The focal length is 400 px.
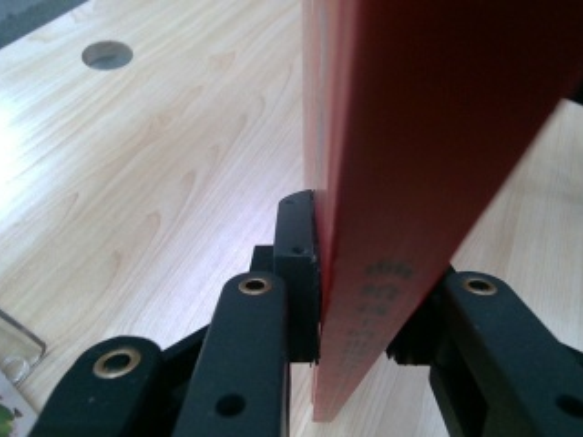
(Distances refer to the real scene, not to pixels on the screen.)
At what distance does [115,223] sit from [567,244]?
0.381 m

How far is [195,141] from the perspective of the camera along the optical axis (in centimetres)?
36.2

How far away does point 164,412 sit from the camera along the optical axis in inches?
2.53

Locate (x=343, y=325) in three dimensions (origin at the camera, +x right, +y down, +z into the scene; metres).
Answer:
(0.011, 0.023, 0.084)

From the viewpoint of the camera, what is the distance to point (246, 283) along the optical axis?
7.7 cm

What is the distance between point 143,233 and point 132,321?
68 millimetres

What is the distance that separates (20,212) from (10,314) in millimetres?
82

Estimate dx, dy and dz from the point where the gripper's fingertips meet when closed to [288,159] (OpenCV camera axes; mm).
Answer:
(-15, -56, 250)

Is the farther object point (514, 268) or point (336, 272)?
point (514, 268)

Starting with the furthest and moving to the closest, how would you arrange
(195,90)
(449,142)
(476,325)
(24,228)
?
1. (195,90)
2. (24,228)
3. (476,325)
4. (449,142)

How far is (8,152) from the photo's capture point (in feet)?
1.087

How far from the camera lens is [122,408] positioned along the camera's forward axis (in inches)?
2.08

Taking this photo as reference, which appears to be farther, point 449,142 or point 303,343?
point 303,343

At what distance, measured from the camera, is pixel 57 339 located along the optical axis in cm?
25.5

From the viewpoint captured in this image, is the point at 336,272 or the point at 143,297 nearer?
the point at 336,272

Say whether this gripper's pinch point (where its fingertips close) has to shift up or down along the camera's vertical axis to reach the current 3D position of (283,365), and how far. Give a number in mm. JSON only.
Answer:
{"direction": "down", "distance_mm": 20}

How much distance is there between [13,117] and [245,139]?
0.665 ft

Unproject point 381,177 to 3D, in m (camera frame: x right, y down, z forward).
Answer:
(0.010, -0.005, 0.046)

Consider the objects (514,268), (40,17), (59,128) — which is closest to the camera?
(514,268)

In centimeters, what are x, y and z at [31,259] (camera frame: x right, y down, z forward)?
(-18.3, 2.9, 28.3)

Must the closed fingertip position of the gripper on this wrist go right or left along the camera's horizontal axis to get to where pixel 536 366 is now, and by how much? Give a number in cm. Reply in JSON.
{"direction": "right", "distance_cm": 2.2}

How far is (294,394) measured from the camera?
0.252 metres

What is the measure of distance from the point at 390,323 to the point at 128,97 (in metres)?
0.374

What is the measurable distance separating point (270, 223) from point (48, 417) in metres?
0.272

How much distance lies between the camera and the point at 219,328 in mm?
65

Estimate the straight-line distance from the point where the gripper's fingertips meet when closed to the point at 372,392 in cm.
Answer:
19.0

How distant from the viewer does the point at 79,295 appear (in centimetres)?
27.2
